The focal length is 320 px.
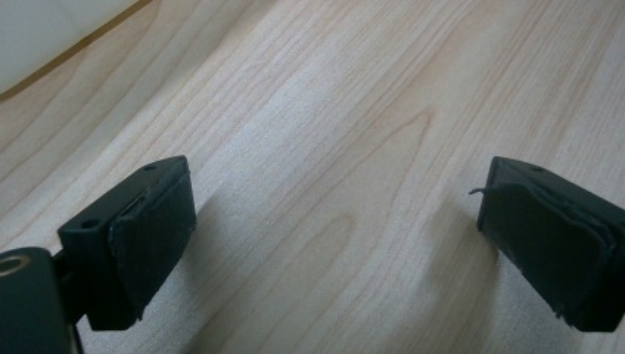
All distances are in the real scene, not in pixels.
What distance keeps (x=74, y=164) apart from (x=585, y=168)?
6.70 inches

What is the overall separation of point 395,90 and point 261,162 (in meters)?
0.056

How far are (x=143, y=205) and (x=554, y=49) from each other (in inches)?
6.13

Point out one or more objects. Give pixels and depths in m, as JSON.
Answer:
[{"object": "desk", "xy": [347, 133], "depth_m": 0.110}, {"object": "tray", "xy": [44, 34], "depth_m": 0.111}]

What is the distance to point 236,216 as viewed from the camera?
0.324ft

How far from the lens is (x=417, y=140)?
0.359ft

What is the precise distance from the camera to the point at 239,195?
102mm

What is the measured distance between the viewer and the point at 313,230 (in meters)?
0.097

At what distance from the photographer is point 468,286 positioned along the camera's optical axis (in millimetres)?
90

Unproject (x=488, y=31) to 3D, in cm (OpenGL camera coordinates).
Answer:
(7.3, 5.9, -13.0)

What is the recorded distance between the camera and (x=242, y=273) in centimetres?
9.2

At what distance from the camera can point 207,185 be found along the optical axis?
0.337ft

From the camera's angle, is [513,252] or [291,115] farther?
[291,115]

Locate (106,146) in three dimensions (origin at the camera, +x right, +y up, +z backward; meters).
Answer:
(-0.070, 0.010, -0.108)

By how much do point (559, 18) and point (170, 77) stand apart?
6.34 inches

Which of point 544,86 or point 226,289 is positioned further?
point 544,86

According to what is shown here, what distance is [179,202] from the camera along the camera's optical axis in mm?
79

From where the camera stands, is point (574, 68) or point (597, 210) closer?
point (597, 210)
